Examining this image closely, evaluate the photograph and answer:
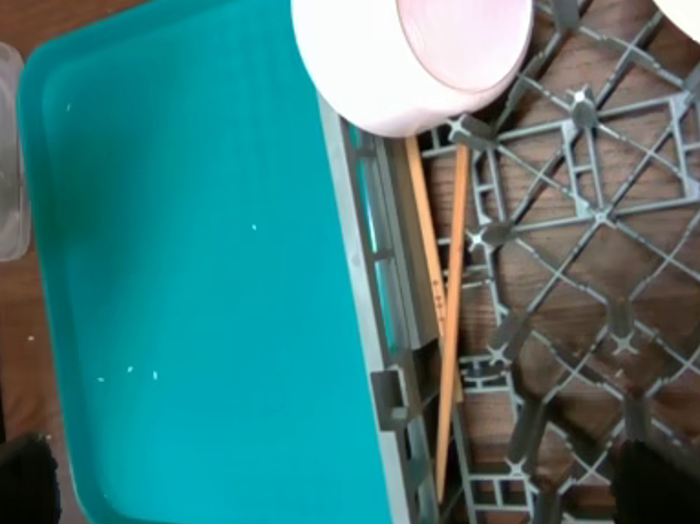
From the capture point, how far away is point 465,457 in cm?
34.5

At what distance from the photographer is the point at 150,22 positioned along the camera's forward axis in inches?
17.01

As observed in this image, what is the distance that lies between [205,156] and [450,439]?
256 mm

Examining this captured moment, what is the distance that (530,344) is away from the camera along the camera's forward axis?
34.3 centimetres

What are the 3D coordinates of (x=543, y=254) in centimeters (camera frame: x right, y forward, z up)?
(10.9, 33.7, 0.4)

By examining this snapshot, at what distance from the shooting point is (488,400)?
13.90 inches

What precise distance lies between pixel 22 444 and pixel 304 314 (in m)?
0.32

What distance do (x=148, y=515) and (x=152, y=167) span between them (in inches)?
11.15

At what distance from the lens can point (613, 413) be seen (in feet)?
1.07

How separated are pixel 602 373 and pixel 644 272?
5.9cm

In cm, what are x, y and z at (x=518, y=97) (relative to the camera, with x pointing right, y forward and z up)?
(9.3, 32.9, 9.1)

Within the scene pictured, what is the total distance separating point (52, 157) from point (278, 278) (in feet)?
0.78

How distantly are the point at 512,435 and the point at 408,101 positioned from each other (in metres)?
0.18

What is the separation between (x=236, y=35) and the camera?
1.339 ft

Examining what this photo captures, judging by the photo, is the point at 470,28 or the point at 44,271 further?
the point at 44,271

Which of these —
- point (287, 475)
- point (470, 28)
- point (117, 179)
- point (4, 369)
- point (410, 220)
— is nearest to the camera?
point (470, 28)

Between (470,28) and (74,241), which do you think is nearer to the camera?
(470,28)

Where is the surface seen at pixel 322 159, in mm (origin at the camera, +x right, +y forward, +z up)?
(-18, 390, 68)

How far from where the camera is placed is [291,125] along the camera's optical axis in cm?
39.7

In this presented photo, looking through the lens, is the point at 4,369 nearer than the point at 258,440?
No

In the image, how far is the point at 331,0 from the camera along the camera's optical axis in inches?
9.58

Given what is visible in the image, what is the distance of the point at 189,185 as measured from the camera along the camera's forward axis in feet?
1.43

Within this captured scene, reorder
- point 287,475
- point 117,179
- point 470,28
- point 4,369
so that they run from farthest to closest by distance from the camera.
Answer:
point 4,369 > point 117,179 > point 287,475 > point 470,28
